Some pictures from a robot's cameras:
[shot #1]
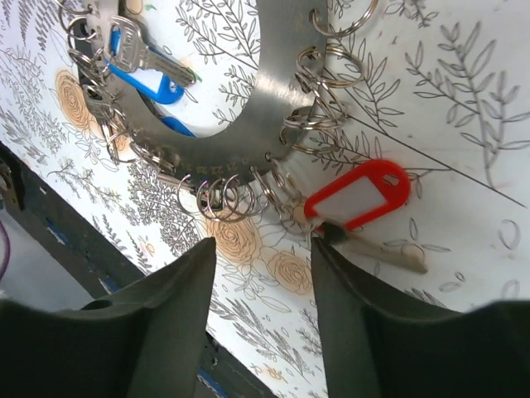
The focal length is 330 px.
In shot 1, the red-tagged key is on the right.
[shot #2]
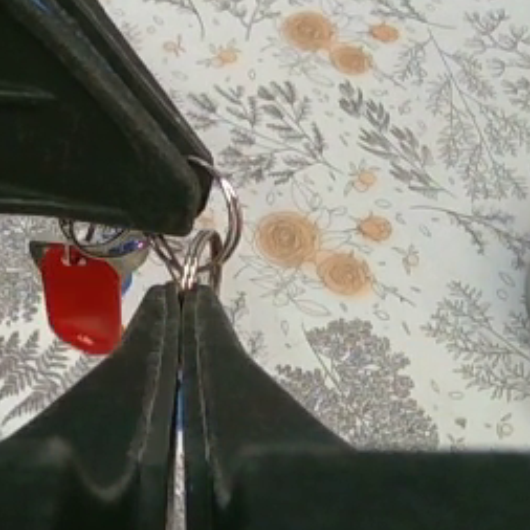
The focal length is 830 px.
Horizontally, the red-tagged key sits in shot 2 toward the left.
